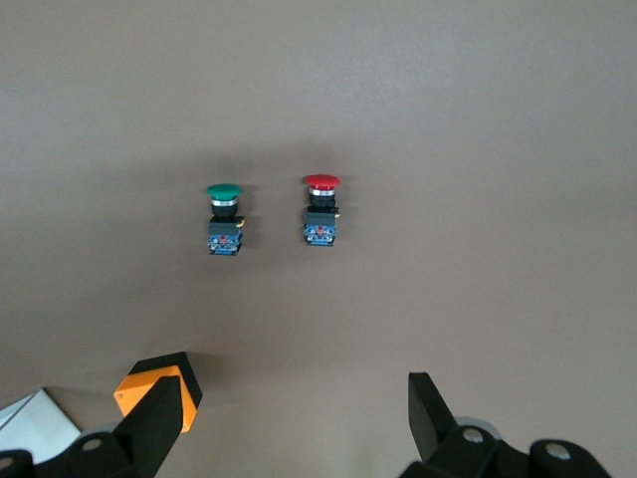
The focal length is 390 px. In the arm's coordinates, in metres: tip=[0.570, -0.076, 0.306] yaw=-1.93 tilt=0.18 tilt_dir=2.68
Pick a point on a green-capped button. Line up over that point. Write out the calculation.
Green-capped button: at (217, 191)
Spot straight below the gripper: (313, 220)
Gap right in the picture ≈ -0.107 m
Gap up in the picture ≈ 0.034 m
Picture right, in the arm's axes = (cos(yaw), sin(yaw)) = (cos(-1.93), sin(-1.93)) = (-0.352, -0.936)
Picture up, in the arm's axes = (-sin(yaw), cos(yaw)) = (0.936, -0.352)
Move = gap right × picture right + gap up × picture up = -0.107 × (-0.352, -0.936) + 0.034 × (0.936, -0.352) = (0.069, 0.088) m
New position = tip + move = (0.570, -0.076) + (0.069, 0.088) = (0.639, 0.012) m
Length of the move = √(0.069² + 0.088²) = 0.112 m
Lined up already (within 0.02 m)? 0.112 ≥ 0.02, so no
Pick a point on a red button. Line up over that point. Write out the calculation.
Red button: at (319, 181)
Spot straight below the gripper: (313, 220)
Gap right in the picture ≈ 0.008 m
Gap up in the picture ≈ 0.044 m
Picture right, in the arm's axes = (cos(yaw), sin(yaw)) = (cos(-1.93), sin(-1.93)) = (-0.352, -0.936)
Picture up, in the arm's axes = (-sin(yaw), cos(yaw)) = (0.936, -0.352)
Move = gap right × picture right + gap up × picture up = 0.008 × (-0.352, -0.936) + 0.044 × (0.936, -0.352) = (0.038, -0.023) m
New position = tip + move = (0.570, -0.076) + (0.038, -0.023) = (0.608, -0.099) m
Length of the move = √(0.038² + (-0.023)²) = 0.044 m
Lined up already (within 0.02 m)? 0.044 ≥ 0.02, so no
